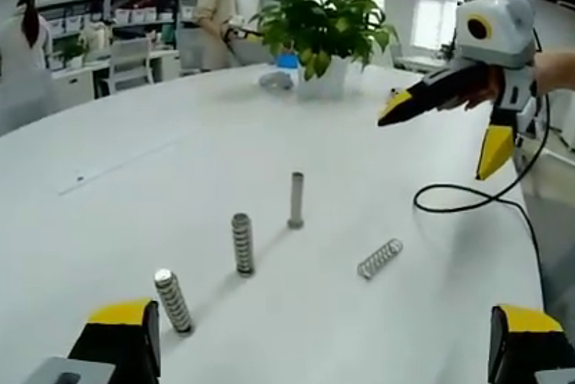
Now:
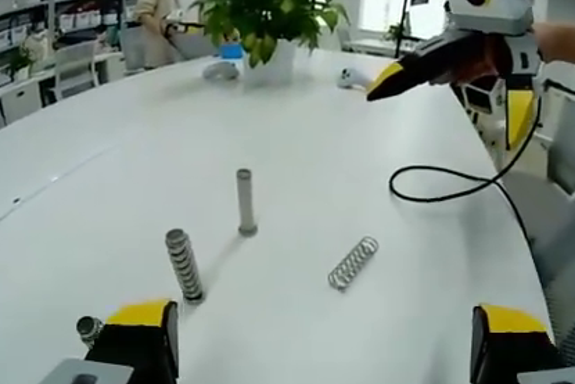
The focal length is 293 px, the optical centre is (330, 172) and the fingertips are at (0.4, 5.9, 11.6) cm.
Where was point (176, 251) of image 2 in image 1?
[239, 230]
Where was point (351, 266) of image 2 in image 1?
[378, 261]
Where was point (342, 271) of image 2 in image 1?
[370, 263]
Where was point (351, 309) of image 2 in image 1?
[375, 302]
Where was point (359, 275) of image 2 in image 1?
[384, 270]
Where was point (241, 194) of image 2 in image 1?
[294, 193]
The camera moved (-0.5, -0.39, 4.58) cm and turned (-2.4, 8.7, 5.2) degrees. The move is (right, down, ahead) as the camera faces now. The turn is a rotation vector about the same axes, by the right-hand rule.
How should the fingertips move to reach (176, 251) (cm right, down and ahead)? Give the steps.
Same point in image 1: (239, 230)
Lens distortion: too large to triangulate
Depth by eye ≈ 14.6 cm
Right of the camera ≈ -8.8 cm
Down from the camera ≈ 4.5 cm
From the fingertips = (right, down, depth) - fingertips = (-8.8, 4.5, 14.6) - (0.4, 5.9, 11.6) = (-9.2, -1.4, 3.0) cm
Between the fingers? no
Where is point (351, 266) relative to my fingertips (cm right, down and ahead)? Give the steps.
Same point in image 1: (378, 261)
Lens distortion: small
Without the rotation = (378, 261) rotated by (2.4, -8.7, -5.2) degrees = (340, 244)
Disparity in y = 244 - 266 = -22 px
Pixels from centre = 244 - 172 = 72 px
Depth = (focal length × move down - pixels from centre × move ahead) / disparity = (293 × (-0.39) - 72 × 4.58) / (-22) = (-114.27 - 329.76) / (-22) = -444.03 / (-22) = 20.2 cm
Right of the camera ≈ 1.5 cm
Down from the camera ≈ 6.7 cm
From the fingertips = (right, down, depth) - fingertips = (1.5, 6.7, 20.2) - (0.4, 5.9, 11.6) = (1.1, 0.8, 8.6) cm
Between the fingers? no
